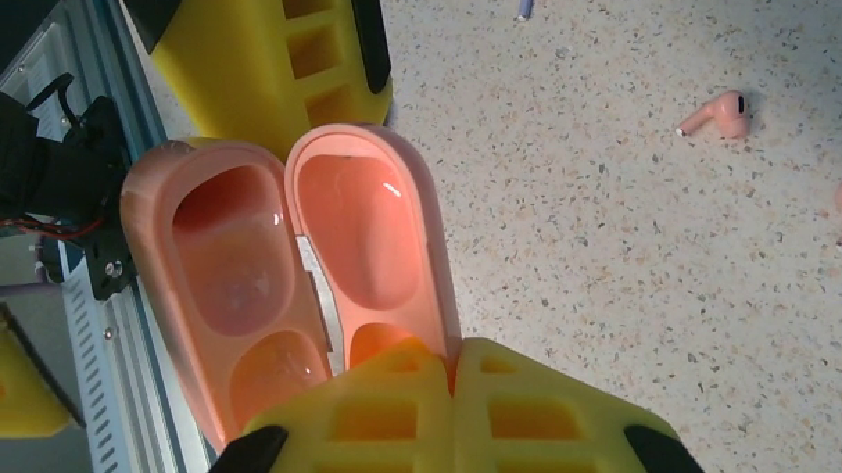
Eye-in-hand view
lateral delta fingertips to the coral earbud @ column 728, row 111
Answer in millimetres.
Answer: Approximately 126 millimetres to the right.
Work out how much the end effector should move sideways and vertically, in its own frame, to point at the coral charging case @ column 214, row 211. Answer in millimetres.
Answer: Move the gripper 42 millimetres to the left and 23 millimetres up.
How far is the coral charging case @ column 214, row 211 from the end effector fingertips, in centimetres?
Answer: I estimate 5 centimetres.
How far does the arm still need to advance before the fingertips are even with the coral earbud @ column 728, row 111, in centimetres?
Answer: 16 centimetres in the pointing direction.
